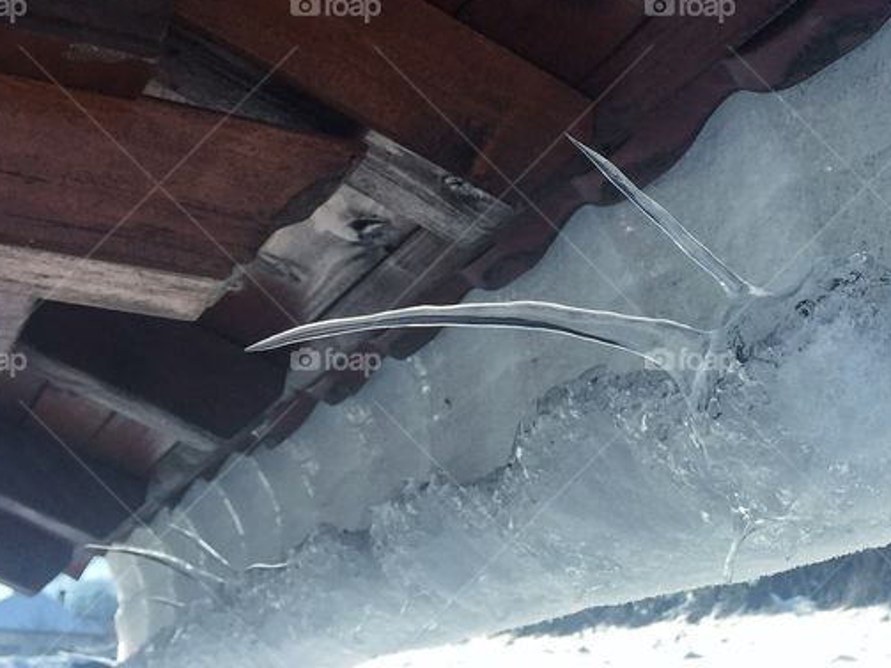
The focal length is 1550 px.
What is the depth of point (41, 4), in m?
1.140
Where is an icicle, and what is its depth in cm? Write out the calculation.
Position in the image: (672, 227)
Endpoints: (567, 135), (750, 296)
Size in the image = √((750 − 567)² + (296 − 135)²) = 244 px
True size ≈ 18.7 cm
Distance = focal length × true size ÷ size in the image = 1550 × 18.7 ÷ 244 = 118.8 cm
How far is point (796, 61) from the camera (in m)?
1.190
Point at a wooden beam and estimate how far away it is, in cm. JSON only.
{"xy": [54, 275], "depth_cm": 138.1}
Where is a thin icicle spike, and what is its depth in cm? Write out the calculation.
Position in the image: (525, 316)
Endpoints: (248, 348), (705, 334)
Size in the image = √((705 − 248)² + (348 − 334)²) = 457 px
True size ≈ 36.1 cm
Distance = focal length × true size ÷ size in the image = 1550 × 36.1 ÷ 457 = 122.4 cm
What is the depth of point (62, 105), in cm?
128.3
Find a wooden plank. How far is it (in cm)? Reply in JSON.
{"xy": [369, 45], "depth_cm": 132.3}
